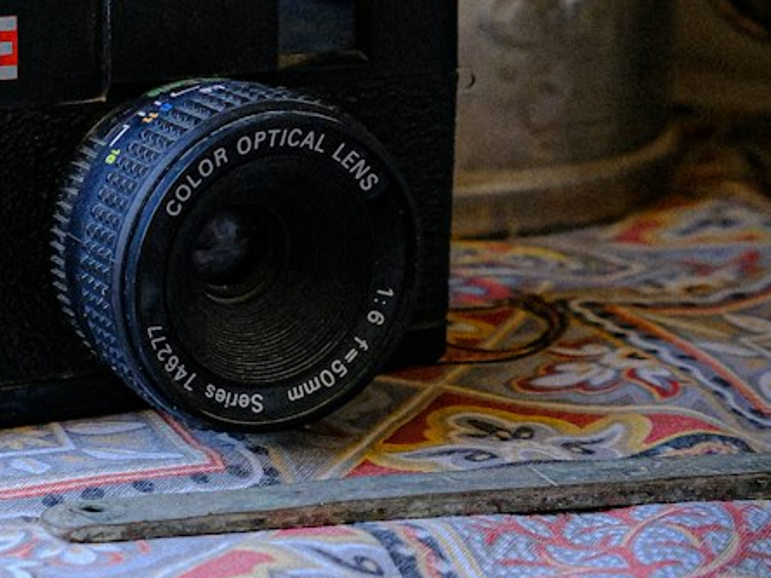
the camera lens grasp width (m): 0.059
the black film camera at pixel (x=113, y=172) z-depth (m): 0.553
